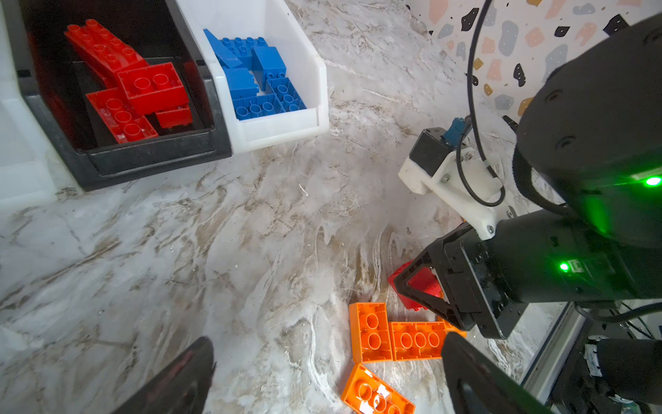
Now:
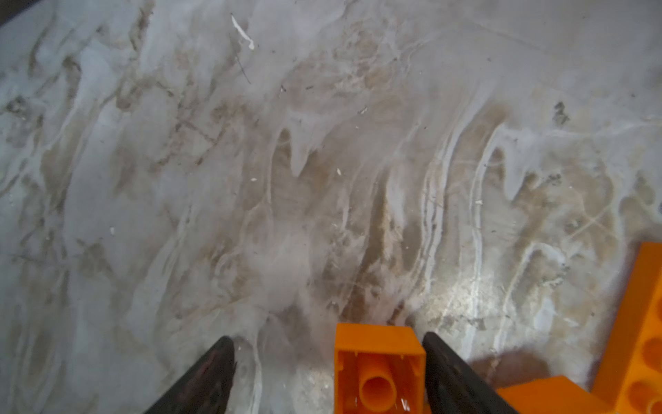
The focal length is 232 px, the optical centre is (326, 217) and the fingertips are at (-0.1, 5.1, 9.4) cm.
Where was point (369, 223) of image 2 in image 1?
[355, 264]
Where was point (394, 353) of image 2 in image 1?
[376, 303]
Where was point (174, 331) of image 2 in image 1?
[269, 319]
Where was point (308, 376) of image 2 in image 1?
[336, 335]
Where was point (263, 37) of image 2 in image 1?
[311, 192]
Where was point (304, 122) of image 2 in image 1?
[328, 224]
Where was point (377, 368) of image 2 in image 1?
[371, 311]
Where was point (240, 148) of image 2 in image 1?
[303, 232]
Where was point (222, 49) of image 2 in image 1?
[295, 194]
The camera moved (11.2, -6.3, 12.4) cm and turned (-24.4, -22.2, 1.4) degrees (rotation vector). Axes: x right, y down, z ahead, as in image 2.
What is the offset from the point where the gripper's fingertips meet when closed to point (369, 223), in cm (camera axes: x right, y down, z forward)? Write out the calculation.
In image 1: (355, 264)
Lens distortion: small
With the camera's turn undone = (355, 264) rotated by (24.4, 22.2, -1.4) degrees = (458, 160)
Shift in x = 458 - 369 = 89 px
Pixels from centre = 458 - 326 = 132 px
Depth = (focal length · move right - pixels from centre · move ahead) / shift = (232 · 11.2 - 132 · 12.4) / 89 = (2598.4 - 1636.8) / 89 = 961.6 / 89 = 10.8 cm
Right of the camera = (x - centre x) · depth / focal length = (369 - 326) · 10.8 / 232 = 2.0 cm
Down from the camera = (y - centre y) · depth / focal length = (223 - 217) · 10.8 / 232 = 0.3 cm
Offset = (right, down, depth) - fingertips = (2.0, 0.3, 10.8) - (-0.1, 5.1, 9.4) = (2.1, -4.8, 1.4) cm
Is that point where the fingertips would close? no
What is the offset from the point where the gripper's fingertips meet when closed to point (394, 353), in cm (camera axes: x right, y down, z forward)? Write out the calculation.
In image 1: (376, 303)
Lens distortion: small
With the camera's turn undone = (376, 303) rotated by (24.4, 22.2, -1.4) degrees = (479, 202)
Shift in y = 202 - 353 = -151 px
Pixels from centre = 202 - 217 = -15 px
Depth = (focal length · move down - pixels from centre · move ahead) / shift = (232 · (-6.3) - (-15) · 12.4) / (-151) = (-1461.6 - (-186)) / (-151) = -1275.6 / (-151) = 8.4 cm
Right of the camera ≈ 2.5 cm
Down from the camera ≈ 4.6 cm
Offset = (right, down, depth) - fingertips = (2.5, 4.6, 8.4) - (-0.1, 5.1, 9.4) = (2.6, -0.5, -1.0) cm
Is that point where the fingertips would close? maybe
